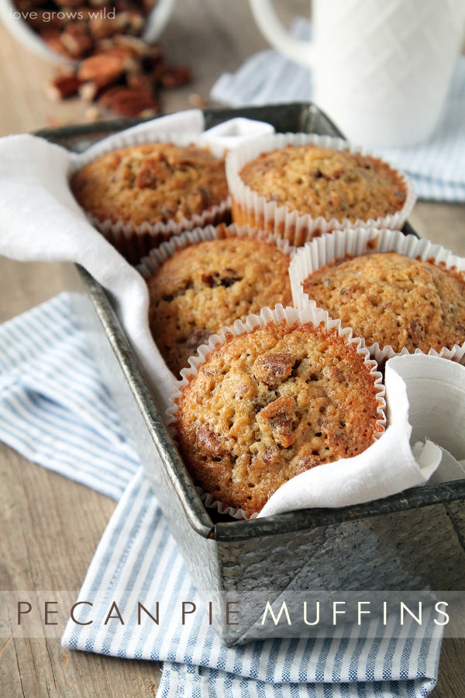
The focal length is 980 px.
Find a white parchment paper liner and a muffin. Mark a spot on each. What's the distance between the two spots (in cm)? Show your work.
White parchment paper liner: at (261, 322), depth ≈ 32.0 cm
Muffin: at (274, 410), depth ≈ 28.5 cm
Offset in the image plane ≈ 2.7 cm
Depth offset = 32.0 − 28.5 = 3.5 cm
Straight-line distance = √(offset in the image plane² + depth offset²) = √(2.7² + 3.5²) = 4.4 cm
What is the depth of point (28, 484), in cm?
36.8
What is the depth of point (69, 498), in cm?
36.3
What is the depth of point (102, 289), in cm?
34.4
